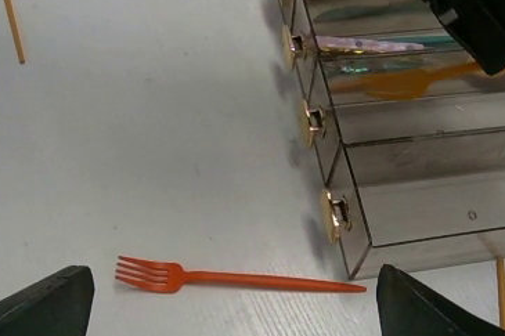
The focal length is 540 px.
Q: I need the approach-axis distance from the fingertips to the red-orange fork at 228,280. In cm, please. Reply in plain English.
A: For the fingertips to be even with the red-orange fork at 228,280, the arm must advance 13.1 cm.
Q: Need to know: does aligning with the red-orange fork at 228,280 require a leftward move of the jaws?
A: Yep
